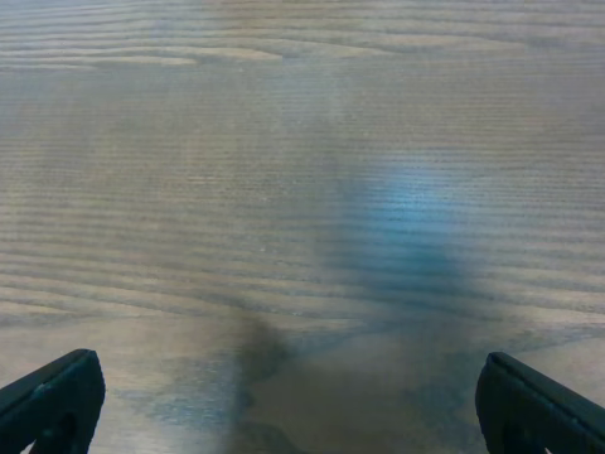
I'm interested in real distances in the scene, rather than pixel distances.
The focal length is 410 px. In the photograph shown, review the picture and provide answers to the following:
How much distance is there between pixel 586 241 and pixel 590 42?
149mm

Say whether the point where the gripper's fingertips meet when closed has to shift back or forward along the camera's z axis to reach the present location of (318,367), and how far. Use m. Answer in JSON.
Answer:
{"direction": "forward", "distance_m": 0.084}

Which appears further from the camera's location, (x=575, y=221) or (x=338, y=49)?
(x=338, y=49)

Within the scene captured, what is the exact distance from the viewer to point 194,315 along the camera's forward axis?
194 mm

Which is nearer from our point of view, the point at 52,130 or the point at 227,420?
the point at 227,420

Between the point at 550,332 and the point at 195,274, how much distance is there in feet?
0.537

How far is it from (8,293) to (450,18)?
1.062 ft

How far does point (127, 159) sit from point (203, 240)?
0.079 m

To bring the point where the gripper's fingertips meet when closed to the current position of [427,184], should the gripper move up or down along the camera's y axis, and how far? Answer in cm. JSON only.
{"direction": "up", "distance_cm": 5.6}

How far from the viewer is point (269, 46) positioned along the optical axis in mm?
287

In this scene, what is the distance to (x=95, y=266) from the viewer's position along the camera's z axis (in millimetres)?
210

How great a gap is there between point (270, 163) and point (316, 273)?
7.3 centimetres

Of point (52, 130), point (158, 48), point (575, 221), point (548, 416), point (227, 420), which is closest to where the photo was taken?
point (548, 416)

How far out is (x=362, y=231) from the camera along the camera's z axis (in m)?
0.210

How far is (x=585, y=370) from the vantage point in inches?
6.74

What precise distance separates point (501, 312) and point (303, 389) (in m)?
0.094

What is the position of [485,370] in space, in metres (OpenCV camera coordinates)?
(0.042, 0.033, 0.094)

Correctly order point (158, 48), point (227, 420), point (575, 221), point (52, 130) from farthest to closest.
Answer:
point (158, 48) > point (52, 130) > point (575, 221) > point (227, 420)

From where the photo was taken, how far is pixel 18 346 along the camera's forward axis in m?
0.192

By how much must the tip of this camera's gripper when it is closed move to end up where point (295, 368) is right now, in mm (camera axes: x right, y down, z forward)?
(2, 28, 84)

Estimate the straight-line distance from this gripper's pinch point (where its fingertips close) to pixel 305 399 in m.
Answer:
0.087

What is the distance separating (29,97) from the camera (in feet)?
0.917

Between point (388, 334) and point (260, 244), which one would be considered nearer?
point (388, 334)

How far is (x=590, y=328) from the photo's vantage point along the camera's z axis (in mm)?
179

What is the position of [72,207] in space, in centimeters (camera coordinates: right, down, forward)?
(-13.3, -1.1, 23.0)

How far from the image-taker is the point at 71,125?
0.862 ft

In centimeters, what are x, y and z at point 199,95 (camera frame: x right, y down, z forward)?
(-6.8, -8.7, 26.7)
